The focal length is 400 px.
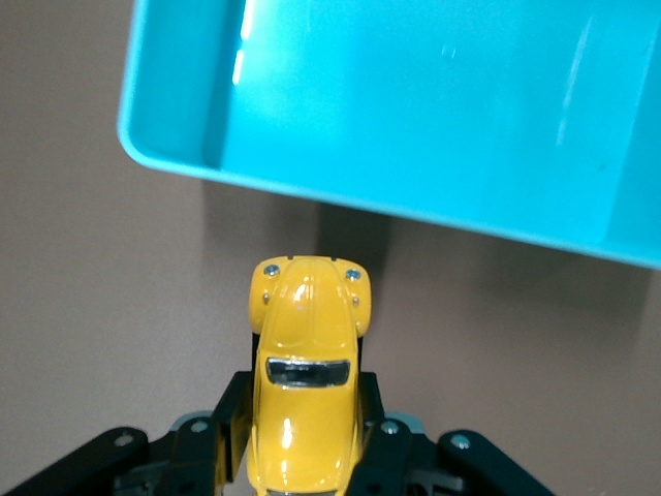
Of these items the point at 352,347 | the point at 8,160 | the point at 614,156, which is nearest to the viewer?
the point at 352,347

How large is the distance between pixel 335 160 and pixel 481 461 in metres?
0.209

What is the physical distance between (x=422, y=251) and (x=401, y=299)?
37 mm

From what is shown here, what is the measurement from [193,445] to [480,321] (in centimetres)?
23.7

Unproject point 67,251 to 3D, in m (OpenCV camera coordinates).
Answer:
(-0.172, 0.001, 0.258)

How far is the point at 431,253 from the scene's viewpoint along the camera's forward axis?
0.934 ft

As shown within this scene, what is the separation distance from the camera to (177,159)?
21.1 centimetres

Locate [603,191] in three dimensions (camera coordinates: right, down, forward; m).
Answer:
(0.202, -0.043, 0.296)

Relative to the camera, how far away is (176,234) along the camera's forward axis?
0.867 feet

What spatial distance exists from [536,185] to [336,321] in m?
0.220

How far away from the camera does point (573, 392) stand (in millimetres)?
307

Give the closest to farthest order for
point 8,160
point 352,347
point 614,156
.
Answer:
point 352,347 < point 8,160 < point 614,156

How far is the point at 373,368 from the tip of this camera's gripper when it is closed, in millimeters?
133

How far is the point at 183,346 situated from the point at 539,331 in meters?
0.259

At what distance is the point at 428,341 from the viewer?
29.0 cm

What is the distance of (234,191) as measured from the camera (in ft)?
0.873

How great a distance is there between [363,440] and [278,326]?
0.152 feet

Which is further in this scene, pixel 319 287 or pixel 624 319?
pixel 624 319

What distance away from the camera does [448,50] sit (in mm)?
273

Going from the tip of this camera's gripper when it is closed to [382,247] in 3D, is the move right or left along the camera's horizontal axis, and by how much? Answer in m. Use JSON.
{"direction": "right", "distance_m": 0.046}

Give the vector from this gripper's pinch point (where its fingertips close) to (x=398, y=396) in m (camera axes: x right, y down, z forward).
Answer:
(0.059, 0.047, 0.128)

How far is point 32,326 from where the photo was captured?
259 millimetres

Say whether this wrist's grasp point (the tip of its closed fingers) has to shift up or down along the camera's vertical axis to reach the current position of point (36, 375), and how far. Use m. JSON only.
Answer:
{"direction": "down", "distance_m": 0.024}

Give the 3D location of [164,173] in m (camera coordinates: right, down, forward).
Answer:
(-0.110, -0.050, 0.260)

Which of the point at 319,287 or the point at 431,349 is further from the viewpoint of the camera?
the point at 431,349

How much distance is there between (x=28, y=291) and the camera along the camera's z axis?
257mm

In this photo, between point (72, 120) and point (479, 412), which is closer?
point (72, 120)
